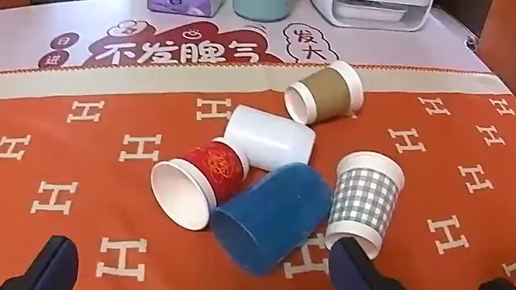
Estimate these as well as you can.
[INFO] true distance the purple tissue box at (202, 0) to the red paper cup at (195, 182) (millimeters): 492
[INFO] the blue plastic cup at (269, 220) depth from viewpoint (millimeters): 309
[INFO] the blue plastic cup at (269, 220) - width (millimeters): 70
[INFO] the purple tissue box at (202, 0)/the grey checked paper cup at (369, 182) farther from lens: purple tissue box
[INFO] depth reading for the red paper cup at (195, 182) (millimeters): 324
